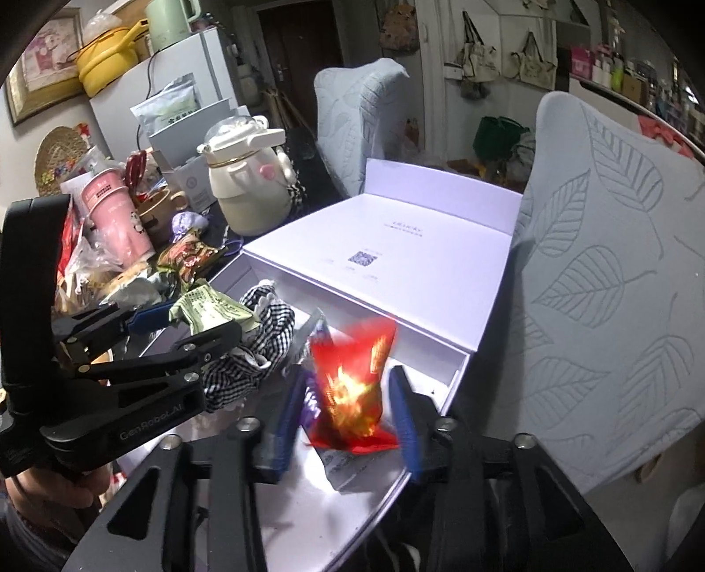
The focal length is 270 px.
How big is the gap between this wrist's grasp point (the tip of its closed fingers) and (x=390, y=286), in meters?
0.091

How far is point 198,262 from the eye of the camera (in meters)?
0.303

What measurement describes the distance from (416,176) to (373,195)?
7.6 cm

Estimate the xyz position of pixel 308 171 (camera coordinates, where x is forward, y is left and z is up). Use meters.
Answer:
(0.487, 0.076, 0.253)

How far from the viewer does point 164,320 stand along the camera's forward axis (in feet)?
0.546

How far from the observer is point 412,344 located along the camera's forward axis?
0.184 metres

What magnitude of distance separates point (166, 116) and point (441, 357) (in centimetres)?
64.8

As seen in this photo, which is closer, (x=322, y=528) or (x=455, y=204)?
(x=322, y=528)

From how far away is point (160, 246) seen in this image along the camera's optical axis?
40.1cm

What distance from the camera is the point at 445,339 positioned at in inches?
6.34

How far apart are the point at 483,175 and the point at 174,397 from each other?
2047 mm

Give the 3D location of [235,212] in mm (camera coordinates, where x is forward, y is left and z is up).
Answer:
(320, 145, 115)

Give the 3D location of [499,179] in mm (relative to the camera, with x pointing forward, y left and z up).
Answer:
(1488, -1016, 812)

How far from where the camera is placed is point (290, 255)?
23.5 cm

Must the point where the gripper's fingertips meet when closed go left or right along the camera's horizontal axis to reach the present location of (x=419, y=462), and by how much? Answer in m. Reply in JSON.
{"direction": "right", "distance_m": 0.019}

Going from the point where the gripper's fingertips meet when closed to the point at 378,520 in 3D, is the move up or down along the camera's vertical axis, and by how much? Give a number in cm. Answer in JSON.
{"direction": "down", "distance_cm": 7.4}

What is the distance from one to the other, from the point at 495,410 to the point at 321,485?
317 millimetres

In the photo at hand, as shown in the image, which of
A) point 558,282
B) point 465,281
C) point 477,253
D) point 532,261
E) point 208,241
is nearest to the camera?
point 465,281

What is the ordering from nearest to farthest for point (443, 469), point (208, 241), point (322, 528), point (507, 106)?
point (443, 469) → point (322, 528) → point (208, 241) → point (507, 106)

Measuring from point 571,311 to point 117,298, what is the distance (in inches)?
22.85

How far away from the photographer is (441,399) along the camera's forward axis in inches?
7.41

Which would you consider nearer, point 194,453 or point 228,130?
point 194,453

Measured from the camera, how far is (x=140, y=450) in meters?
0.165

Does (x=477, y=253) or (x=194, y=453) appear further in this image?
(x=477, y=253)

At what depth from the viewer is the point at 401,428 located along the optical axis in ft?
0.279

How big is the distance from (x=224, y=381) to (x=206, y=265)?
20.3 centimetres

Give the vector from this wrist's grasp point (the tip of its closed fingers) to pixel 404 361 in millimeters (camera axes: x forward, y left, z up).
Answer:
(80, -44, -12)
